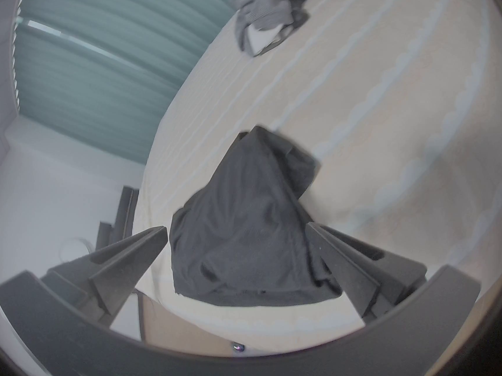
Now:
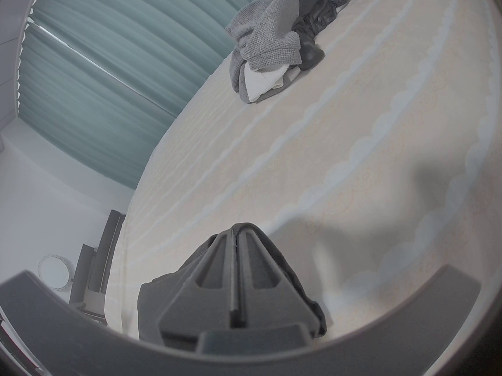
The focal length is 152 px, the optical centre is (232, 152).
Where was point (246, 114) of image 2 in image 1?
[253, 64]
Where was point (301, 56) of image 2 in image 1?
[292, 17]
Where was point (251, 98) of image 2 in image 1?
[256, 52]
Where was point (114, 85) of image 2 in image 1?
[115, 65]
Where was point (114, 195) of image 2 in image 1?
[125, 173]
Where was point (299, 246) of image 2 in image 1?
[298, 123]
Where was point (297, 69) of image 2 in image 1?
[289, 27]
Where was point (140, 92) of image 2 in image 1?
[142, 68]
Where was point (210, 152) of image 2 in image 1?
[225, 98]
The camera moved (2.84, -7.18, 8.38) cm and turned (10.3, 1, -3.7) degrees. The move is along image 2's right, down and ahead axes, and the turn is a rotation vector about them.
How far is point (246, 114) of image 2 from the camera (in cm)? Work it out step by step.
Same point in image 1: (253, 64)
Lens distortion: too large to triangulate
Depth by eye ≈ 27.8 cm
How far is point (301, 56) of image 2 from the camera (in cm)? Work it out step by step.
Same point in image 1: (292, 17)
Lens distortion: too large to triangulate
Depth by eye ≈ 18.8 cm
